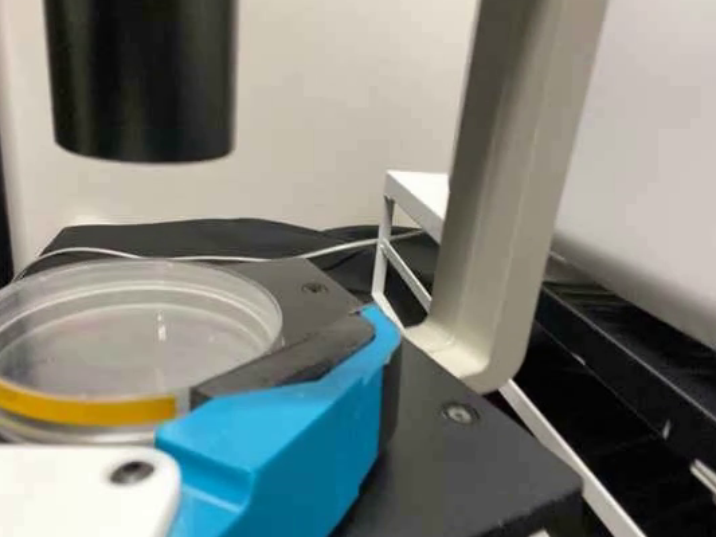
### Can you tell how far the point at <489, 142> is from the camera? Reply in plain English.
Close to 8.4 inches.

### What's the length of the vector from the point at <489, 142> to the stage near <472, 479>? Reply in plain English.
~4.5 inches

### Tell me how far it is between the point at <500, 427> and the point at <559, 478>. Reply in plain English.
Straight line: 0.8 inches.

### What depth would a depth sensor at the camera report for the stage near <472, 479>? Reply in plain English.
About 6.1 inches.

